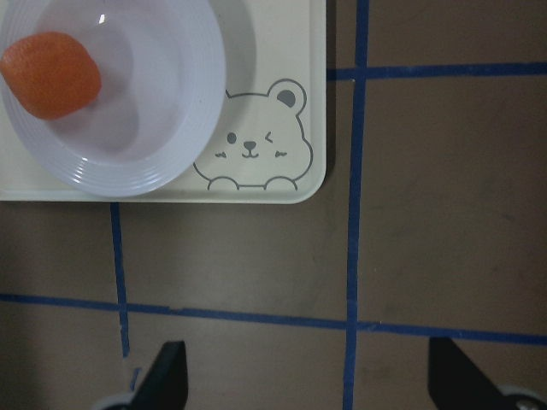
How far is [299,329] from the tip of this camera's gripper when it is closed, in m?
0.248

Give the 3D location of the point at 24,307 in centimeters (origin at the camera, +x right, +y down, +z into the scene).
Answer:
(-29.0, 11.8, 45.7)

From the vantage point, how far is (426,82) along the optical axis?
0.333m

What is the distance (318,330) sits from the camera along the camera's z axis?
0.395 m

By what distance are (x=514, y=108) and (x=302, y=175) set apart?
0.602ft

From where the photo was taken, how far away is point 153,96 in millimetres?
378

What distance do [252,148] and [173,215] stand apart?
0.354ft

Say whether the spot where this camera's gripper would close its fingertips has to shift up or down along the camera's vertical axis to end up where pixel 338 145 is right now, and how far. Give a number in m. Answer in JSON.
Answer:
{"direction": "up", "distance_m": 0.111}

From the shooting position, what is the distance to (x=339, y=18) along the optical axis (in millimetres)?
336

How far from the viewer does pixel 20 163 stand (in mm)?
421

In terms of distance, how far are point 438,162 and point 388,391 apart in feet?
0.752

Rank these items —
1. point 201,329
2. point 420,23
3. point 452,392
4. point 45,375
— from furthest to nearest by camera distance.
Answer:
1. point 45,375
2. point 201,329
3. point 420,23
4. point 452,392

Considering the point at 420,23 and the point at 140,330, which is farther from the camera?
the point at 140,330

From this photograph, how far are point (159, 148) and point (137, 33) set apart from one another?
10.7 cm

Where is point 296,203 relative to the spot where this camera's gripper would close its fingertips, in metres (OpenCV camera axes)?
(0.008, -0.059, 0.215)

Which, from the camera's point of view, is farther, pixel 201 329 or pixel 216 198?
pixel 201 329

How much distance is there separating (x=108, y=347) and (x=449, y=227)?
378 millimetres

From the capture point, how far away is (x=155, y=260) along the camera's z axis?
16.31 inches

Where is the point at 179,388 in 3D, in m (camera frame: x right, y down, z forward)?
(-0.033, 0.063, 0.137)

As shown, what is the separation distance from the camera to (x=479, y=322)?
0.363 meters

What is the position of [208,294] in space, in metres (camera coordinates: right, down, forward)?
(-0.068, 0.092, 0.410)

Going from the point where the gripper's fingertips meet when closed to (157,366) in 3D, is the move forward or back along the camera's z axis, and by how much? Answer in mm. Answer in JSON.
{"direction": "back", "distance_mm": 34}

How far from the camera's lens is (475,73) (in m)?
0.324

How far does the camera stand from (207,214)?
394mm

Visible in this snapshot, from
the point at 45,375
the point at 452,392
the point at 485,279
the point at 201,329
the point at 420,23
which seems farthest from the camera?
the point at 45,375

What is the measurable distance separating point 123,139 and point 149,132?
3.0cm

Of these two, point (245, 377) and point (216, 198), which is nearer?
point (216, 198)
